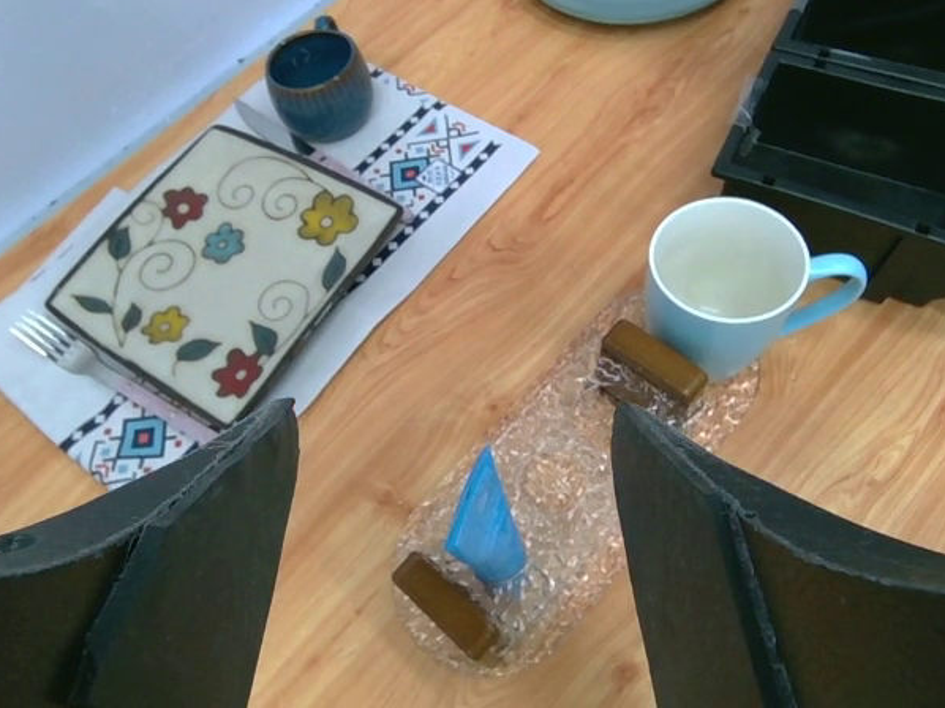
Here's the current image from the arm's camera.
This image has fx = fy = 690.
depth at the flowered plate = 54.0cm
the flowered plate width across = 21.4cm
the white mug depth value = 41.3cm
